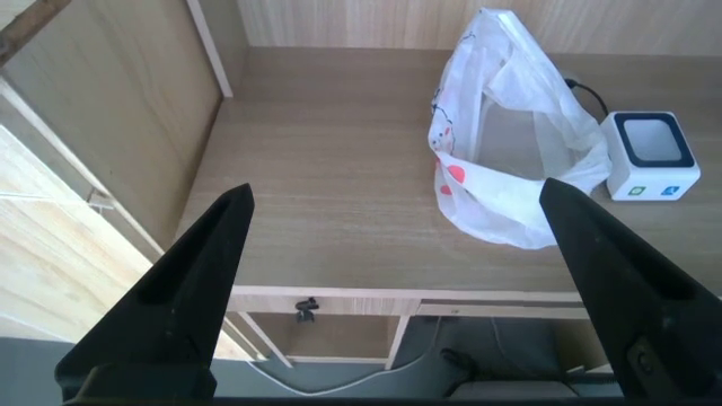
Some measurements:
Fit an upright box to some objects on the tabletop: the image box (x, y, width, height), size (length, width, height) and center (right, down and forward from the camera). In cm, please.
1. white plastic bag: [429, 9, 181, 240], [29.9, 21.9, 12.7], [19.9, -9.0, 48.9] cm

